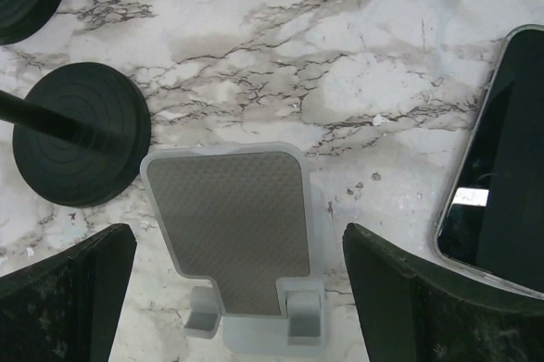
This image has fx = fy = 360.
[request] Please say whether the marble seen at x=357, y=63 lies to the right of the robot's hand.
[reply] yep
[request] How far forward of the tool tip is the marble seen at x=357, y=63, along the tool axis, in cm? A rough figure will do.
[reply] The marble seen at x=357, y=63: 14 cm.
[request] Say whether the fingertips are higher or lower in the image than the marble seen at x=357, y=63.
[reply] The fingertips are lower in the image.
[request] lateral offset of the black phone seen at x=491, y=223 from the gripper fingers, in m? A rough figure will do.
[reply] Roughly 0.15 m to the right.
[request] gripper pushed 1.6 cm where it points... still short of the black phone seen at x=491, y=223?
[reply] yep
